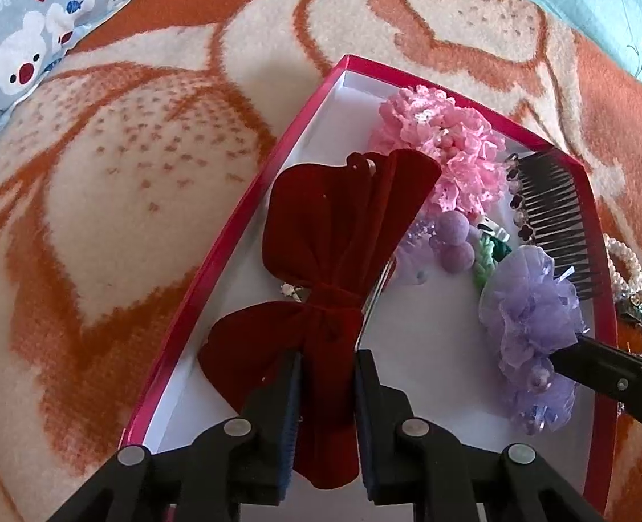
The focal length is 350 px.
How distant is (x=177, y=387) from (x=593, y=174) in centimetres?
41.0

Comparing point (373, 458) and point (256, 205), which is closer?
point (373, 458)

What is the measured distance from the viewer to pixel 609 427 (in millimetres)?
122

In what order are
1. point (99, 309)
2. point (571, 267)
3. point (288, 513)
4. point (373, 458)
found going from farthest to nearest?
point (571, 267) > point (99, 309) > point (288, 513) > point (373, 458)

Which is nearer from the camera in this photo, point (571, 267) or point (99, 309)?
point (99, 309)

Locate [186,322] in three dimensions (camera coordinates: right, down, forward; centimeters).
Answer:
(-5.0, 2.3, 12.3)

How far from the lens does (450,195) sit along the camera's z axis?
173 millimetres

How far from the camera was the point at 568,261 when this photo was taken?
17.6cm

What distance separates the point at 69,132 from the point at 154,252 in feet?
0.435

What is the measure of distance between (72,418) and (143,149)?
15.6 cm

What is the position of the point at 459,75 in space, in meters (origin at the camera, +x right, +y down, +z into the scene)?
(0.133, -0.181, 0.289)

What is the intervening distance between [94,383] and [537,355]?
0.610 ft

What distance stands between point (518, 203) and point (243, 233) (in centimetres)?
17.4

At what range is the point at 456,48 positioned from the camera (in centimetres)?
30.8

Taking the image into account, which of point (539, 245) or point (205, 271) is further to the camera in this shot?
point (539, 245)

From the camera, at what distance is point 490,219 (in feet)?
0.654

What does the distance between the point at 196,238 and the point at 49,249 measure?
0.085 metres

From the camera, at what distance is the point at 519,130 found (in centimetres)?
22.8

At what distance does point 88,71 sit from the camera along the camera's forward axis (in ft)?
0.736

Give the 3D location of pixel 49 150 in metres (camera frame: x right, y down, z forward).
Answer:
(-0.186, -0.076, 0.179)

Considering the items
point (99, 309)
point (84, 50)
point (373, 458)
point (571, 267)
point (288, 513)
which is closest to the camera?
point (373, 458)

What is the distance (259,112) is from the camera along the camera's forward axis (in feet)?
0.729

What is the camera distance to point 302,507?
0.357 feet
